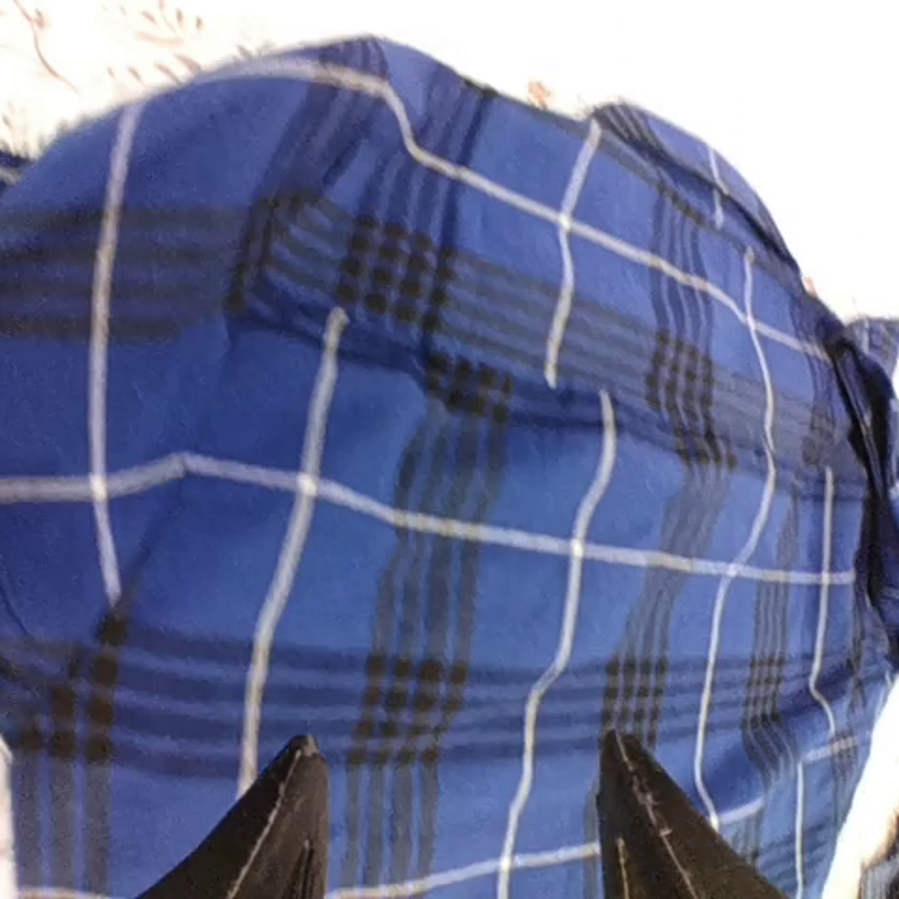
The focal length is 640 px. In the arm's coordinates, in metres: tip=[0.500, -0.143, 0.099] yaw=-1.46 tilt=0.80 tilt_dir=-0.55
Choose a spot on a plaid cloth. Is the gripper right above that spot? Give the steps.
Plaid cloth: at (390, 411)
Where the gripper would land: (294, 667)
Error right in the image: about 0.029 m
Error up in the image: about 0.076 m
Image right, in the arm's axes = (cos(yaw), sin(yaw)) = (cos(-1.46), sin(-1.46)) = (0.111, -0.994)
Image up, in the arm's axes = (-sin(yaw), cos(yaw)) = (0.994, 0.111)
Move = error right * image right + error up * image up = 0.029 * (0.111, -0.994) + 0.076 * (0.994, 0.111) = (0.079, -0.020) m
New position = tip + move = (0.500, -0.143) + (0.079, -0.020) = (0.579, -0.163) m
Distance to move = sqrt(0.079^2 + (-0.020)^2) = 0.081 m
Lined up (within 0.02 m)? 0.081 >= 0.02, so no
